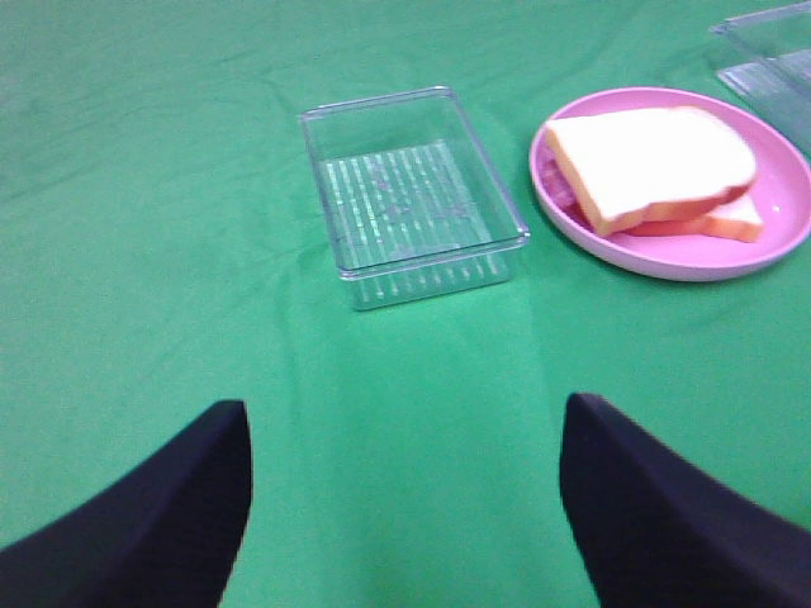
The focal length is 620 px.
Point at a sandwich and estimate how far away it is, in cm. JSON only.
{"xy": [651, 169], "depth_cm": 46.1}
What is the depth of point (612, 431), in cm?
10.0
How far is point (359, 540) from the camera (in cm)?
34.3
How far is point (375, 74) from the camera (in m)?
0.642
